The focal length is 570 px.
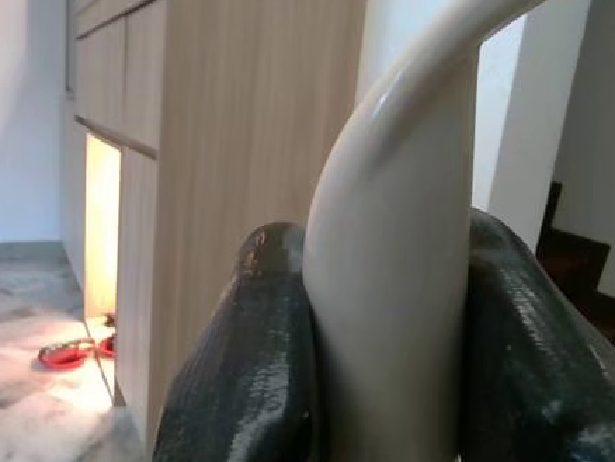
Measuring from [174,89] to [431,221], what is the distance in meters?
1.049

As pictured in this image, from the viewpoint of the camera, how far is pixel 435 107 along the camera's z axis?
0.204ft

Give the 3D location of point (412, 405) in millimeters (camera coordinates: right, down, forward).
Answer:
(13, 22, 71)

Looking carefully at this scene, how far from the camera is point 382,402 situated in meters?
0.071

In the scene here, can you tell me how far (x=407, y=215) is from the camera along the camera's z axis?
0.211ft

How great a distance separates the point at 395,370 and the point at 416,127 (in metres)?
0.029

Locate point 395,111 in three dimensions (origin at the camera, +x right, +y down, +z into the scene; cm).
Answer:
(0.9, -1.3, 6.2)

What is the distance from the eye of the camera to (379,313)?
0.067m

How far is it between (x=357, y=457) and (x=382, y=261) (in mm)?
28

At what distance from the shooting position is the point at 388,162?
0.064 meters

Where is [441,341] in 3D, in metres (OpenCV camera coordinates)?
(0.016, 0.013, 0.069)

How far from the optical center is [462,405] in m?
0.072

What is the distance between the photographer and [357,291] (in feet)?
0.217

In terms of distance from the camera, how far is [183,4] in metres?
1.024

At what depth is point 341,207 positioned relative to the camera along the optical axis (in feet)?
0.214

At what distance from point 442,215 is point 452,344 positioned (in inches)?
0.65

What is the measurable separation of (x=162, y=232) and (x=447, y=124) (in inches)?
42.47

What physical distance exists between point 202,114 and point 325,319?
1.059 meters
